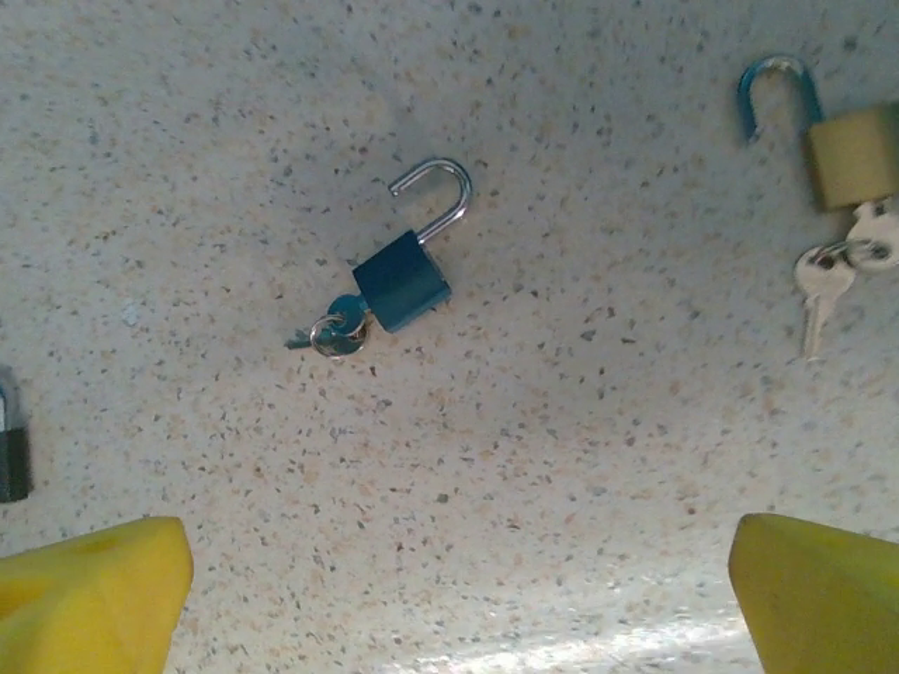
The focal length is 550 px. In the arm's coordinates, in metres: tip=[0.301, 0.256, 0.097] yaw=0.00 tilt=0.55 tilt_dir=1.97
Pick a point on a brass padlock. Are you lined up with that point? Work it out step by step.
Brass padlock: at (851, 155)
Where the gripper would land: (519, 461)
Error right in the image ≈ 0.093 m
Error up in the image ≈ 0.087 m
Image right, in the arm's axes = (cos(yaw), sin(yaw)) = (cos(0.00), sin(0.00)) = (1.000, 0.000)
Image up, in the arm's axes = (-sin(yaw), cos(yaw)) = (0.000, 1.000)
Move = error right · image right + error up · image up = 0.093 · (1.000, 0.000) + 0.087 · (0.000, 1.000) = (0.093, 0.087) m
New position = tip + move = (0.301, 0.256) + (0.093, 0.087) = (0.394, 0.343) m
Length of the move = √(0.093² + 0.087²) = 0.127 m
Lined up (within 0.02 m)? 0.127 ≥ 0.02, so no
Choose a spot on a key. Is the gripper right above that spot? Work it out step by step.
Key: at (332, 332)
Where the gripper would land: (519, 461)
Error right in the image ≈ -0.062 m
Error up in the image ≈ 0.042 m
Image right, in the arm's axes = (cos(yaw), sin(yaw)) = (cos(0.00), sin(0.00)) = (1.000, 0.000)
Image up, in the arm's axes = (-sin(yaw), cos(yaw)) = (0.000, 1.000)
Move = error right · image right + error up · image up = -0.062 · (1.000, 0.000) + 0.042 · (0.000, 1.000) = (-0.062, 0.042) m
New position = tip + move = (0.301, 0.256) + (-0.062, 0.042) = (0.239, 0.298) m
Length of the move = √((-0.062)² + 0.042²) = 0.075 m
Lined up (within 0.02 m)? 0.075 ≥ 0.02, so no
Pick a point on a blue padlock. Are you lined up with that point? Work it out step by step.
Blue padlock: at (403, 280)
Where the gripper would land: (519, 461)
Error right in the image ≈ -0.034 m
Error up in the image ≈ 0.058 m
Image right, in the arm's axes = (cos(yaw), sin(yaw)) = (cos(0.00), sin(0.00)) = (1.000, 0.000)
Image up, in the arm's axes = (-sin(yaw), cos(yaw)) = (0.000, 1.000)
Move = error right · image right + error up · image up = -0.034 · (1.000, 0.000) + 0.058 · (0.000, 1.000) = (-0.034, 0.058) m
New position = tip + move = (0.301, 0.256) + (-0.034, 0.058) = (0.267, 0.314) m
Length of the move = √((-0.034)² + 0.058²) = 0.067 m
Lined up (within 0.02 m)? 0.067 ≥ 0.02, so no
